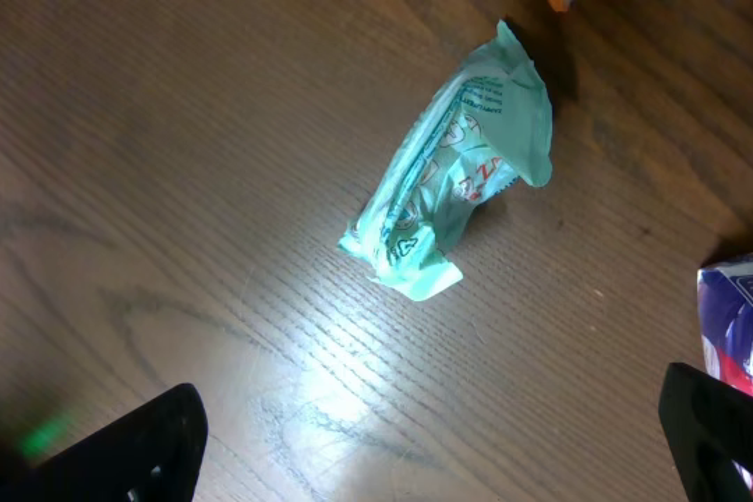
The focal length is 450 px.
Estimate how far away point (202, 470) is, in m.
0.28
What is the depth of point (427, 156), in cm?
17.1
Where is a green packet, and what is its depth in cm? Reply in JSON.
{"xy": [441, 181], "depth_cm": 18.5}
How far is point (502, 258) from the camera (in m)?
0.22
